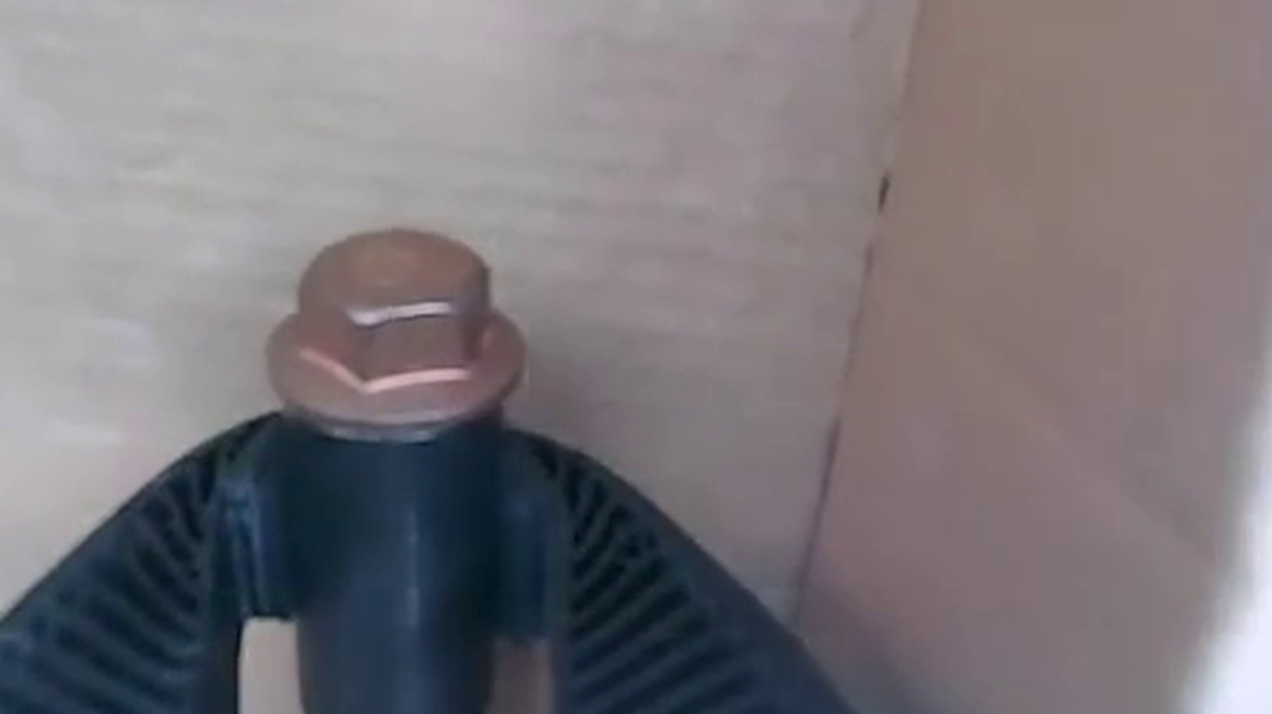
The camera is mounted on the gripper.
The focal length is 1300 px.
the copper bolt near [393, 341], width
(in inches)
0.8 in.
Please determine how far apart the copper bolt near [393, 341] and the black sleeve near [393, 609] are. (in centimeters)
2.4 cm.
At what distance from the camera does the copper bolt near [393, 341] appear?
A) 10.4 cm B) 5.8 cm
A
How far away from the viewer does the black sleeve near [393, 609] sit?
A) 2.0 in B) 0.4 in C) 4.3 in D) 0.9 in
C
